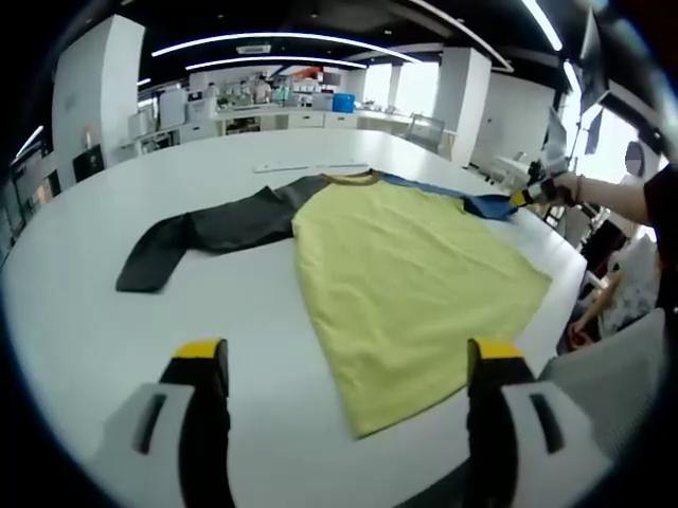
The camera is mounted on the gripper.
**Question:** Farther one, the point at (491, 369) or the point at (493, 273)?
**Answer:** The point at (493, 273).

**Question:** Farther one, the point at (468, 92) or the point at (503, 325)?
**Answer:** The point at (468, 92).

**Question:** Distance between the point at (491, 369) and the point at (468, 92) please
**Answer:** 193.4 inches.

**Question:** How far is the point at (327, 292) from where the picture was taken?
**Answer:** 8.6 inches.

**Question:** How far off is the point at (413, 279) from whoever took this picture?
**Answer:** 9.7 inches.

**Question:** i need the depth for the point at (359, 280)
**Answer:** 9.3 inches.

